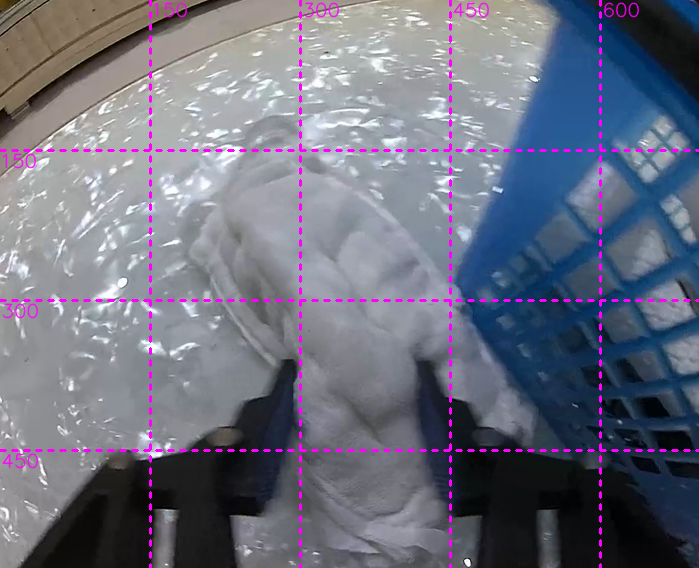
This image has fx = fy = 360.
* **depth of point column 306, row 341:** 0.112 metres
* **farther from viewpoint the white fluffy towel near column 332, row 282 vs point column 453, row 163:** point column 453, row 163
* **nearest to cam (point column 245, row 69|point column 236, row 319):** point column 236, row 319
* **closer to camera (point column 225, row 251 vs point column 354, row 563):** point column 354, row 563
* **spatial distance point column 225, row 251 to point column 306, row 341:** 0.049 metres
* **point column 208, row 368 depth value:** 0.122 metres
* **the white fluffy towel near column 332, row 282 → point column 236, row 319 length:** 0.040 metres
